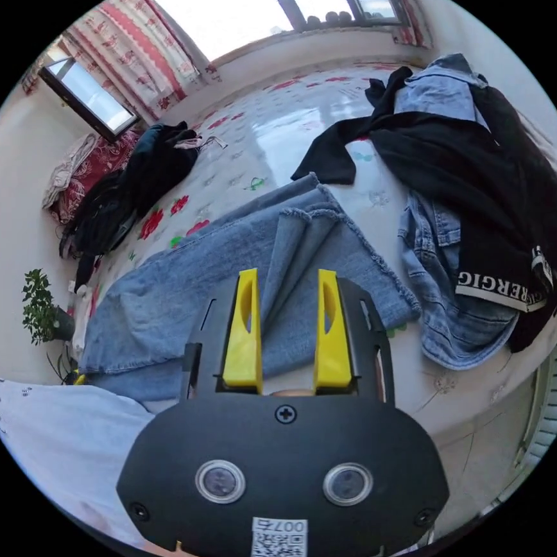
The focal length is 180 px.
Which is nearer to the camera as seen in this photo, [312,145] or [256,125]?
[312,145]

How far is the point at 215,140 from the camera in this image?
0.745 metres

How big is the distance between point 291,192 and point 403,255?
266 mm

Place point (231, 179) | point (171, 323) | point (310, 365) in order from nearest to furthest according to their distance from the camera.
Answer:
point (310, 365)
point (171, 323)
point (231, 179)

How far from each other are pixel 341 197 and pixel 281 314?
0.258m

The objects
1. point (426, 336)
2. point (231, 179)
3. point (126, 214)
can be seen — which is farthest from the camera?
point (126, 214)

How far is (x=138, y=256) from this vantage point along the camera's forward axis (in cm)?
57.1

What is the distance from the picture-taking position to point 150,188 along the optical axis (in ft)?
2.102

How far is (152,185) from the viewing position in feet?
2.071

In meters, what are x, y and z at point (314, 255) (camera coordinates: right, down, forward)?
(0.059, -0.038, 0.291)

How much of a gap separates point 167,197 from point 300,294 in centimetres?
77.0

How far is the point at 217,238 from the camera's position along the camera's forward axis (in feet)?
1.247

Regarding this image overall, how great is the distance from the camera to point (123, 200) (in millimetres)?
634

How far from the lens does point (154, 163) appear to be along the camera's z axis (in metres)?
0.556

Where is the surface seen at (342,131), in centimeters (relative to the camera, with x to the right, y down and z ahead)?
(18.1, -41.1, 38.6)

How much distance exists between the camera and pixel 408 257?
22.5 cm

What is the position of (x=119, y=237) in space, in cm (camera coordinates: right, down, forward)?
(-84.8, -21.4, 71.6)

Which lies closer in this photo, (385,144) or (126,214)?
(385,144)

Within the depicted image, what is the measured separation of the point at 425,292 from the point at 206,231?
1.557ft

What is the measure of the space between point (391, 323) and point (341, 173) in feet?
1.069

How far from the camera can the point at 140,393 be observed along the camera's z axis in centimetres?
32.4

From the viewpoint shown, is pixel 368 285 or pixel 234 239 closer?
pixel 368 285

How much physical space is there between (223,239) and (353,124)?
497mm
